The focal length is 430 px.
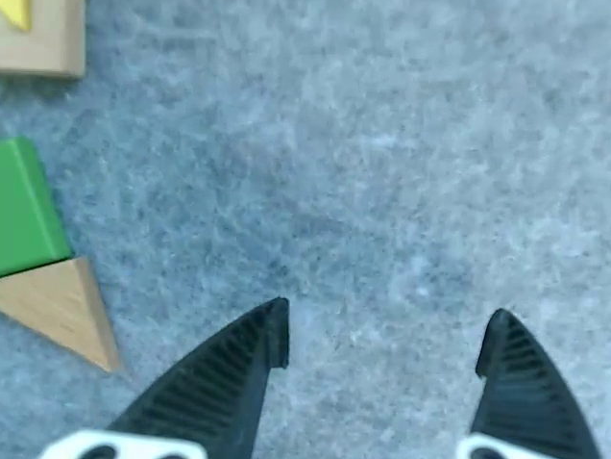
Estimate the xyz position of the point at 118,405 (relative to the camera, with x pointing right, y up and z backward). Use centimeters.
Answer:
(-5.8, -5.5, -13.6)

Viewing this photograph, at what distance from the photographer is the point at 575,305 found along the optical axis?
0.412 feet

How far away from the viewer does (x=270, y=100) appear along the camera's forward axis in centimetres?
12.2

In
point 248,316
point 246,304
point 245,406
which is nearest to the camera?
point 245,406

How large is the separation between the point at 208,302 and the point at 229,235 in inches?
0.84

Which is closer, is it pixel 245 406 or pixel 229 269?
pixel 245 406

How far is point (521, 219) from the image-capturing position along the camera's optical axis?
0.404ft

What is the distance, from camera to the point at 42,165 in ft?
0.418

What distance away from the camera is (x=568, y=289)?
0.125 meters

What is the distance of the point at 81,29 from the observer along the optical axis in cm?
11.9

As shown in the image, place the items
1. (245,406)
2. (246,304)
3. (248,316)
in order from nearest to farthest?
(245,406)
(248,316)
(246,304)

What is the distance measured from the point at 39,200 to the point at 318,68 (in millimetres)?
85

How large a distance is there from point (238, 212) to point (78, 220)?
0.155ft

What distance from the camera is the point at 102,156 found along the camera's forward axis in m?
0.126

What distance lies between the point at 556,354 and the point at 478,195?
0.176 feet

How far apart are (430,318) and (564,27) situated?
88mm

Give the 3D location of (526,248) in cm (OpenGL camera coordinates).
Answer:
(6.4, -0.6, -12.4)

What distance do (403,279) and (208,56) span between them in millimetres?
84

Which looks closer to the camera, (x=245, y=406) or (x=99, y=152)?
(x=245, y=406)

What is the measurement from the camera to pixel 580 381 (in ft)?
0.422

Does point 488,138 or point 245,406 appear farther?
point 488,138

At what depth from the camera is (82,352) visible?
0.125 meters

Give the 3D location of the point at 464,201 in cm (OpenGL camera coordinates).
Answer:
(4.6, 0.8, -12.3)
